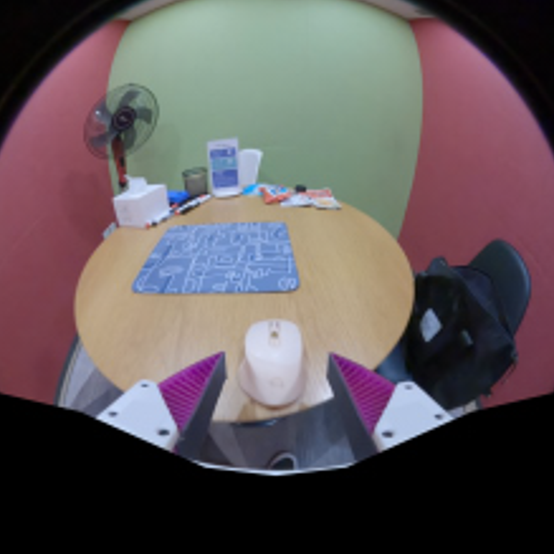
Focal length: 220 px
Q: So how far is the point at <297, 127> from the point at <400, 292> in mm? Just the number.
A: 1303
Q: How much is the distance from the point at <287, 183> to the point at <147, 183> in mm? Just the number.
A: 1030
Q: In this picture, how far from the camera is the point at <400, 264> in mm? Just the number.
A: 424
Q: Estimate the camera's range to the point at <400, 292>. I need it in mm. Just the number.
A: 357
